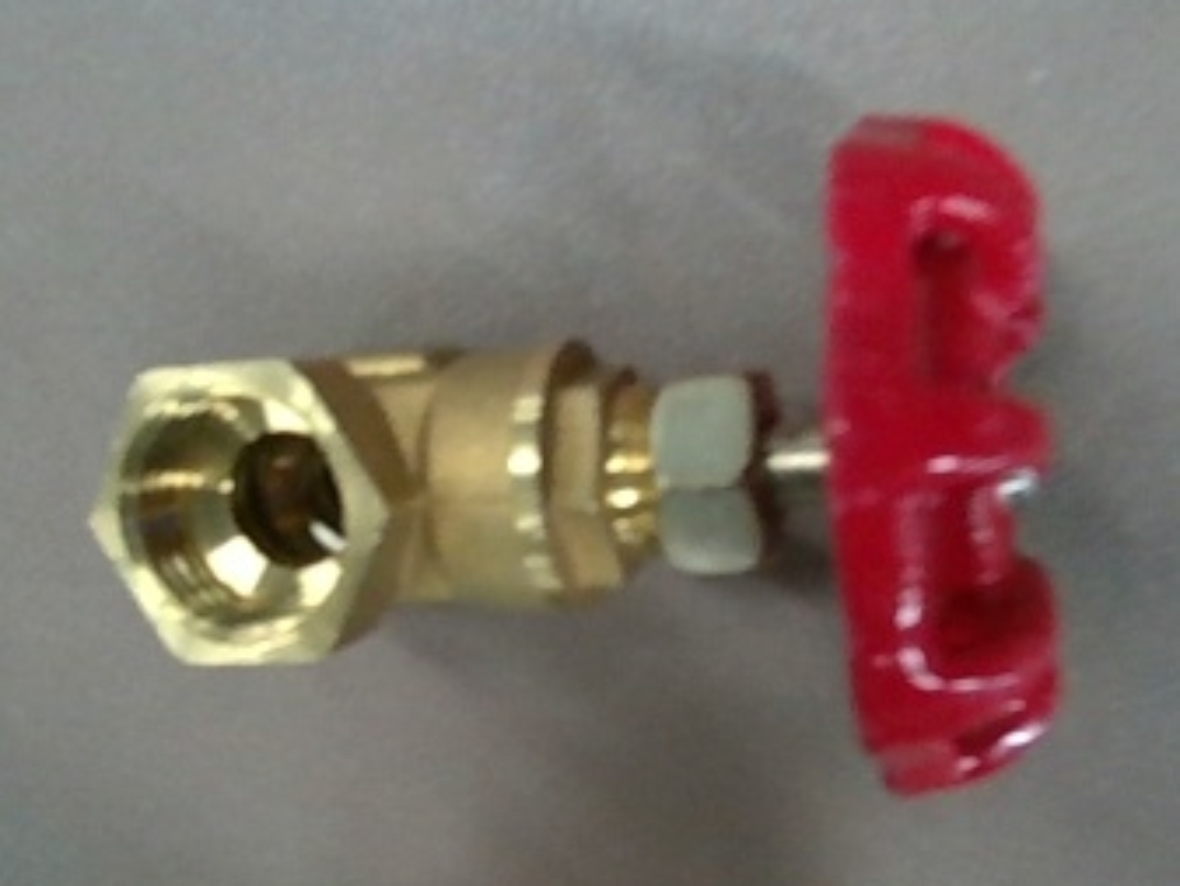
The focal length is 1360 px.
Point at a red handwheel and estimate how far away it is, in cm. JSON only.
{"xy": [940, 460], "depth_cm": 8.8}
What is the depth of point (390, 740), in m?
0.15
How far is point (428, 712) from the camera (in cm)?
14.8
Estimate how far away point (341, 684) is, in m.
0.15
